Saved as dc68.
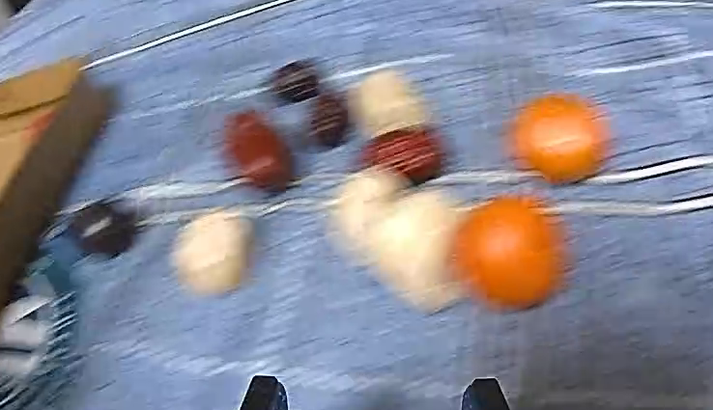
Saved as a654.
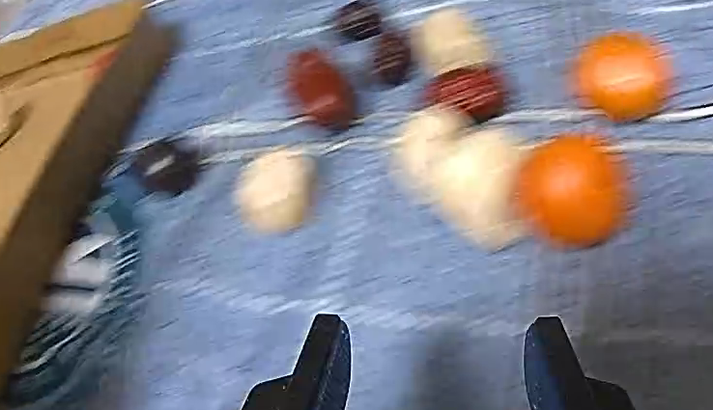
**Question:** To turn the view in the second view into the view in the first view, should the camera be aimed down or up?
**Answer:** up

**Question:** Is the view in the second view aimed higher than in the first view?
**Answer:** no

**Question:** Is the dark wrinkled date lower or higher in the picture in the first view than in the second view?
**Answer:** lower

